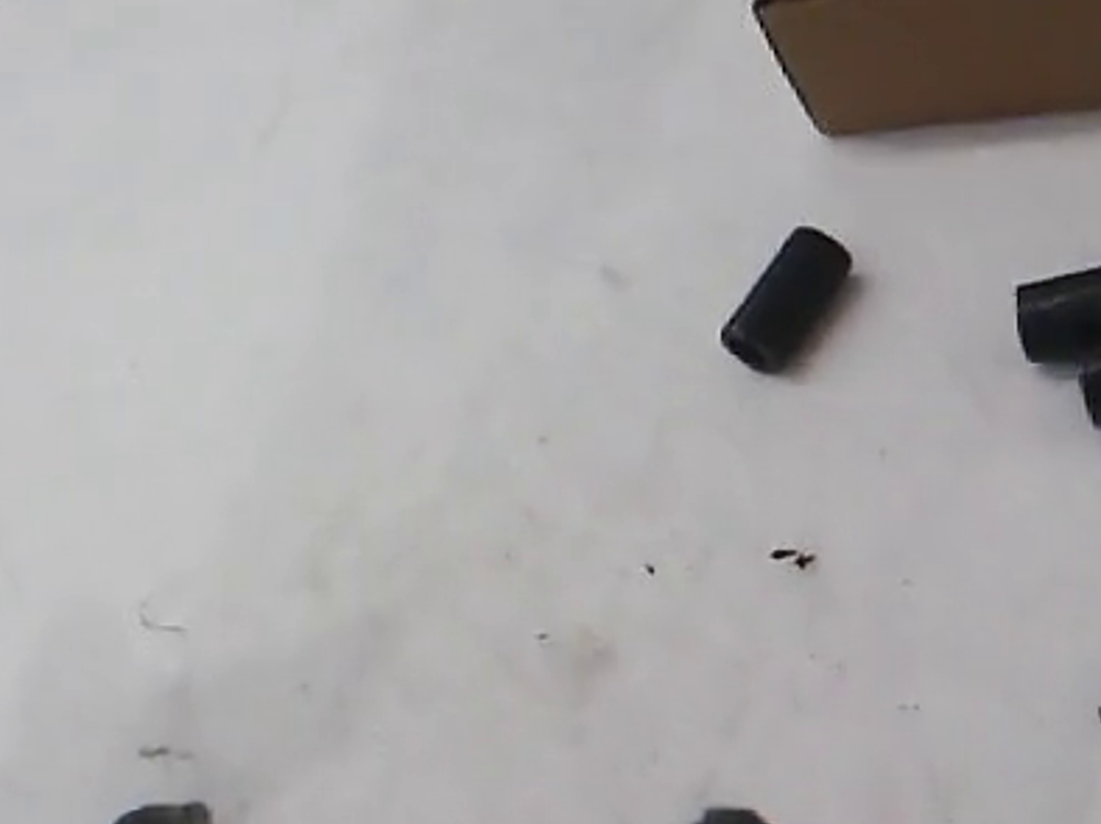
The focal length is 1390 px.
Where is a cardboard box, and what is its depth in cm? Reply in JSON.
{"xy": [1057, 23], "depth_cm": 32.9}
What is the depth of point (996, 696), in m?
0.284
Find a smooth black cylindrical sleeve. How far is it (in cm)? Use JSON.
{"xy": [803, 280], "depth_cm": 35.1}
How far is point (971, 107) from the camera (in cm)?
35.8
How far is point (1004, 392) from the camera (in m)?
0.318
